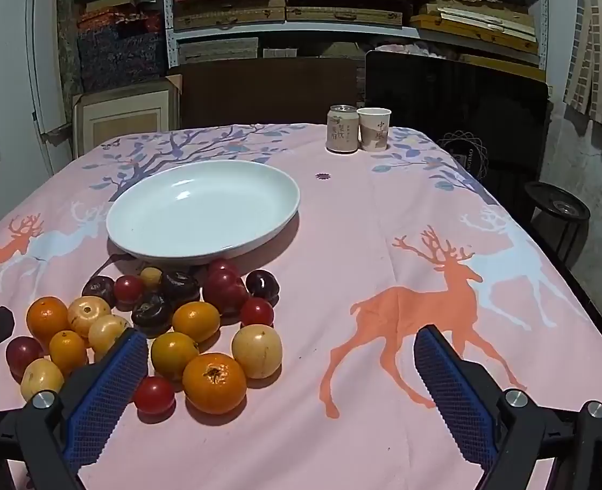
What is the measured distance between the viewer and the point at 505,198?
152.4cm

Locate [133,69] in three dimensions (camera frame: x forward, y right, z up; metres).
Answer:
(1.402, -0.871, 0.925)

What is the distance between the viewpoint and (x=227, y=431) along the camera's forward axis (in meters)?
0.198

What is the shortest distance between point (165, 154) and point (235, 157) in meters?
0.170

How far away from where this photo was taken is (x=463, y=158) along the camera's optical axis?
1.431 m

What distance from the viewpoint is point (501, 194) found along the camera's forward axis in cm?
151.2

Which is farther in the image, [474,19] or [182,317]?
[474,19]

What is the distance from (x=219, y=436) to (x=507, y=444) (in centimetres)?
19.5

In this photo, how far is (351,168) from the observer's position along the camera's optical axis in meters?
0.586

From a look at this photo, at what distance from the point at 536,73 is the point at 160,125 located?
1.910 m

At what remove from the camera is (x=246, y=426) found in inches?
7.99

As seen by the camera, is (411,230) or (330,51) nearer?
(411,230)

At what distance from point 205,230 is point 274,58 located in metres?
1.248

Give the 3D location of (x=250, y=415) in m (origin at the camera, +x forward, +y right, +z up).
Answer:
(0.210, -0.034, -0.121)

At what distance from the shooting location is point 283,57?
1.343 m

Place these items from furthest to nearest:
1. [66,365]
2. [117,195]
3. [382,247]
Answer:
[117,195], [382,247], [66,365]

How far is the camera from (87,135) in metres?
1.406

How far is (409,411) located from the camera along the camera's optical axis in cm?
21.0

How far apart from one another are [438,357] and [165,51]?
1774mm

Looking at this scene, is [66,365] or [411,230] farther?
[411,230]

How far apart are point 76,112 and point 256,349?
179.9cm

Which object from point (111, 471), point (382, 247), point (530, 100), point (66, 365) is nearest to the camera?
point (111, 471)

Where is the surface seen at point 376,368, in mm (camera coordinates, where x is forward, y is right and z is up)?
(245, 60, -97)
